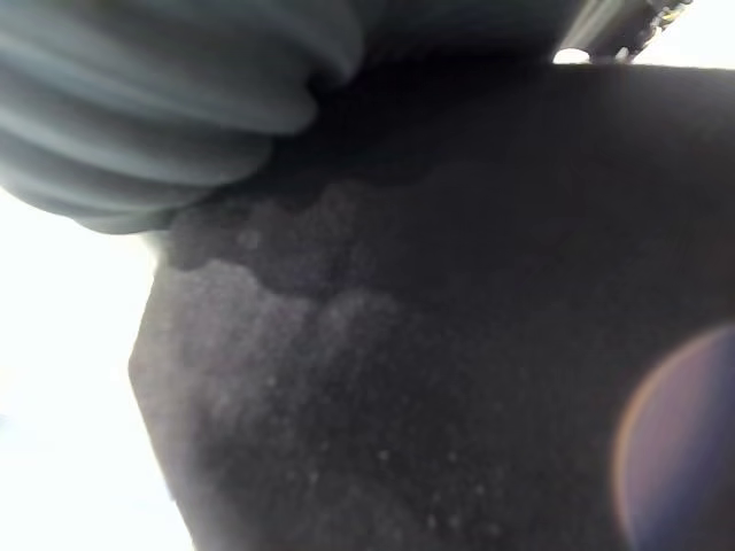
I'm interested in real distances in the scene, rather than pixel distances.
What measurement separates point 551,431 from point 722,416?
27 millimetres

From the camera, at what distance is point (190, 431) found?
0.217ft

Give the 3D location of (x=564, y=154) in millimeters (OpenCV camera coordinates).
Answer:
(41, -27, 68)

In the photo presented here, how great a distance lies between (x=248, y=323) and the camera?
0.229ft

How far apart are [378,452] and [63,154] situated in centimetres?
7.5

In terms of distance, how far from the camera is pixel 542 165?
0.068 metres

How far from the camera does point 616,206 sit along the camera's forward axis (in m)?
0.063

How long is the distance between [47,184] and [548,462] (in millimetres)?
96

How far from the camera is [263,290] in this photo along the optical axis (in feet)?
0.233

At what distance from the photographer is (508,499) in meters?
0.049

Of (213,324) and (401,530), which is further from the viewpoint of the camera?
(213,324)

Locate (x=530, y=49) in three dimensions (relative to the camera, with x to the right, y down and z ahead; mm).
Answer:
(36, -50, 73)

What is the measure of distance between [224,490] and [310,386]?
0.078 feet

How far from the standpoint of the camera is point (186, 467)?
0.214 feet

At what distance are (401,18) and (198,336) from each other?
0.236 ft

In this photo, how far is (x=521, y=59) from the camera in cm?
7.2

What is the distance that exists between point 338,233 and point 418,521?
5.0 cm

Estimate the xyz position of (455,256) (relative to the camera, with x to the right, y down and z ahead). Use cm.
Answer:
(1.8, -0.6, 6.4)

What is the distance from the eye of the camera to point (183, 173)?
6.7 centimetres
